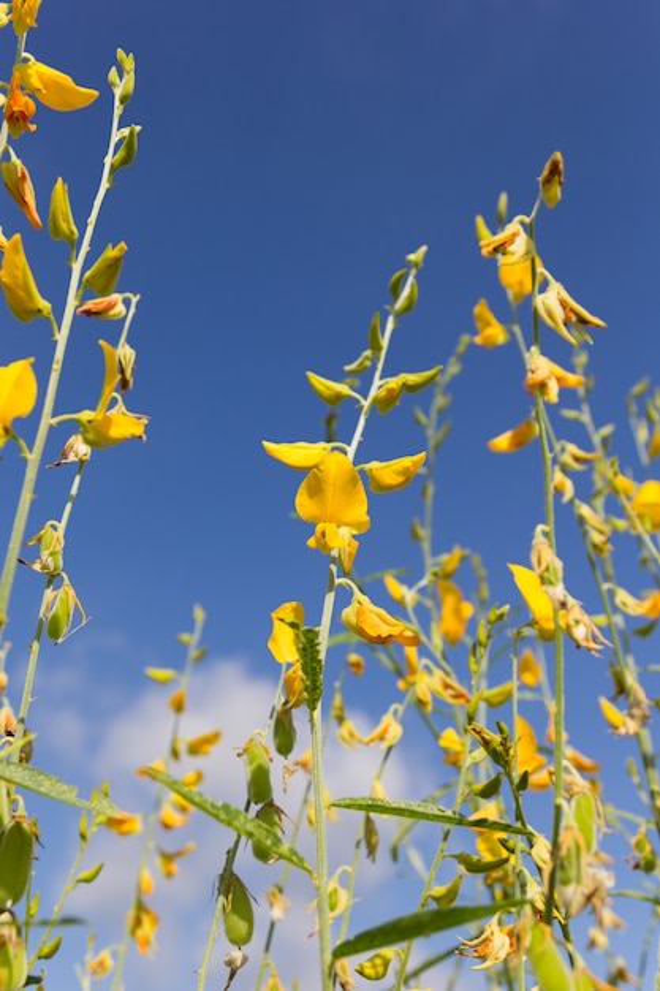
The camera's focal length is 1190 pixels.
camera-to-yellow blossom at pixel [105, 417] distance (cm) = 36.4
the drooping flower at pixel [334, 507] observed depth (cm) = 35.9
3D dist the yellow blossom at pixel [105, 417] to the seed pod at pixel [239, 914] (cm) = 15.0
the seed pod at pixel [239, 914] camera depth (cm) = 32.2
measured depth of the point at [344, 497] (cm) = 35.8
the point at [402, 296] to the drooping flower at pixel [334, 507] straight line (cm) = 11.7
